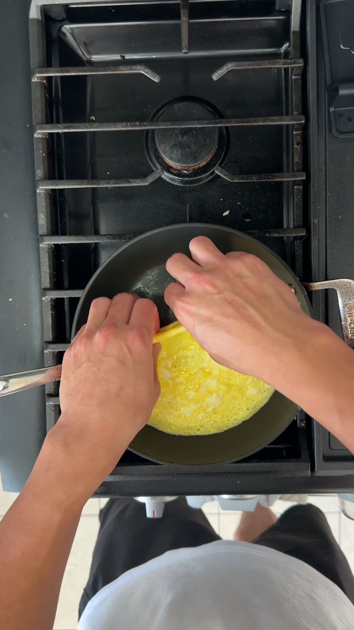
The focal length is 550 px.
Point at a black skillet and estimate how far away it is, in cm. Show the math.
Location: (153, 283)
Endpoints: (155, 230), (230, 461)
Apparent span = √((230 − 155)² + (461 − 230)²) = 243 px
True span ≈ 28.8 cm
Depth = focal length × true span ÷ apparent span = 550 × 28.8 ÷ 243 = 65.2 cm
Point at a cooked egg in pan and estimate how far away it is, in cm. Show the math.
Location: (200, 388)
Endpoints: (159, 361), (247, 419)
Apparent span = √((247 − 159)² + (419 − 361)²) = 105 px
True span ≈ 12.9 cm
Depth = focal length × true span ÷ apparent span = 550 × 12.9 ÷ 105 = 67.6 cm
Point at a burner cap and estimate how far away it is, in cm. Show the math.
Location: (186, 138)
Endpoints: (186, 170), (187, 100)
Apparent span = √((187 − 186)² + (170 − 100)²) = 70 px
True span ≈ 8.3 cm
Depth = focal length × true span ÷ apparent span = 550 × 8.3 ÷ 70 = 65.2 cm
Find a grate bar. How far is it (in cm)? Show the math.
Location: (165, 125)
Endpoints: (34, 129), (303, 119)
Apparent span = √((303 − 34)² + (129 − 119)²) = 269 px
True span ≈ 30.2 cm
Depth = focal length × true span ÷ apparent span = 550 × 30.2 ÷ 269 = 61.7 cm
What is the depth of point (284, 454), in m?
0.672
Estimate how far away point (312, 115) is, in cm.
62.7
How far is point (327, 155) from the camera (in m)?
0.634
